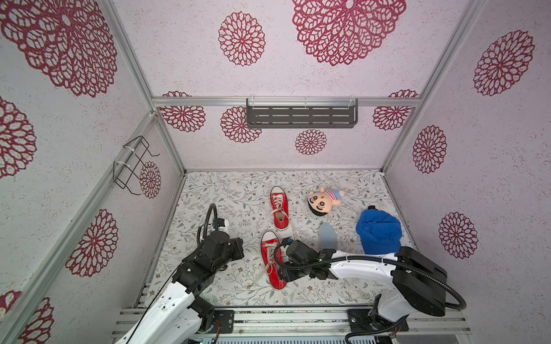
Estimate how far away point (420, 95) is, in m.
0.937
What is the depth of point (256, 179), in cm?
120.3
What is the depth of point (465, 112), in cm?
75.9
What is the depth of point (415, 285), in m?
0.432
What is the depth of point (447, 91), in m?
0.830
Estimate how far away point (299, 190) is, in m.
1.151
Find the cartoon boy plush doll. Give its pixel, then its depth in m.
(320, 202), 0.987 m
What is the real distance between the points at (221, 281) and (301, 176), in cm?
67.8
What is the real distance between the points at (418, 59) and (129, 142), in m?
1.166
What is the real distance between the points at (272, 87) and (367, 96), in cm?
42.8
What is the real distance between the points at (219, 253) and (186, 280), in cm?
10.2
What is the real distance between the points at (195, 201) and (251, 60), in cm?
70.3
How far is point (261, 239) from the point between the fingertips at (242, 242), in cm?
14.4
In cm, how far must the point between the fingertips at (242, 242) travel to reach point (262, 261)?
14.9
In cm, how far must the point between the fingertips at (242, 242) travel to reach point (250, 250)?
15.2
